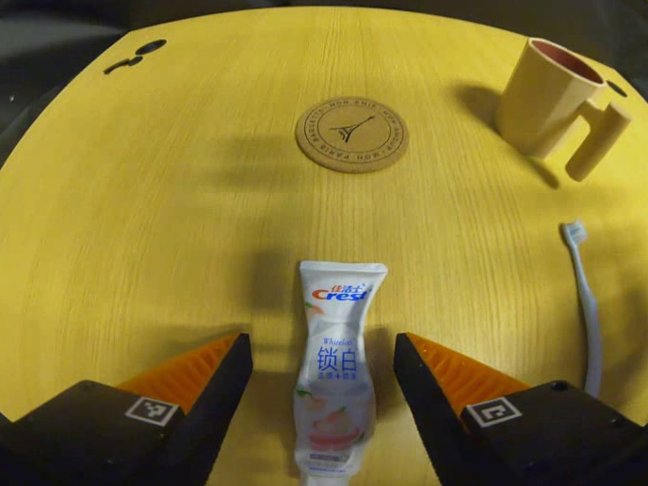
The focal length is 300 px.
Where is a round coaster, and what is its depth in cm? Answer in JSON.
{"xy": [352, 137], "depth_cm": 22.7}
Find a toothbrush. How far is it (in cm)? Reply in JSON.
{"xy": [575, 234], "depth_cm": 18.1}
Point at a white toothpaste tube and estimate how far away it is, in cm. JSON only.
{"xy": [332, 396], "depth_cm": 11.8}
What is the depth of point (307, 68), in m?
0.29
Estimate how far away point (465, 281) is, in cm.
17.0
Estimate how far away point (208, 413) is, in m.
0.08
